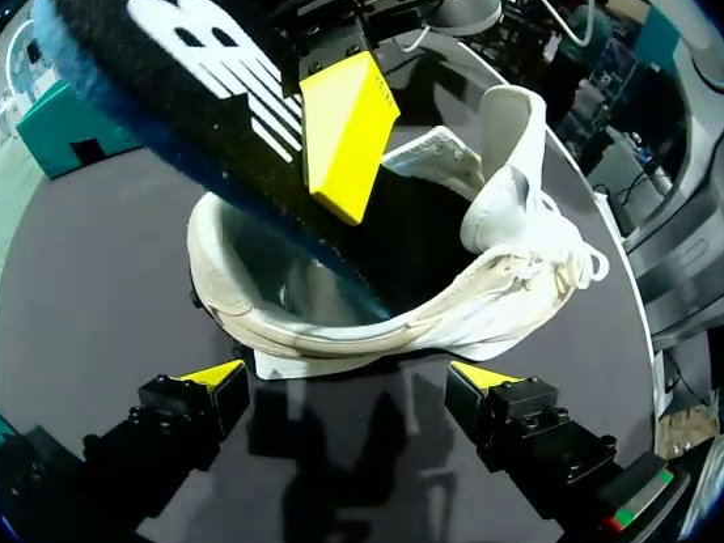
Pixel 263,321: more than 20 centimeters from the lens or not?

Nope.

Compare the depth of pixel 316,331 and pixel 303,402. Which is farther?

pixel 303,402

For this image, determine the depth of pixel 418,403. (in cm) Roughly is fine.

17

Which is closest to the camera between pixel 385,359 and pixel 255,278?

pixel 255,278

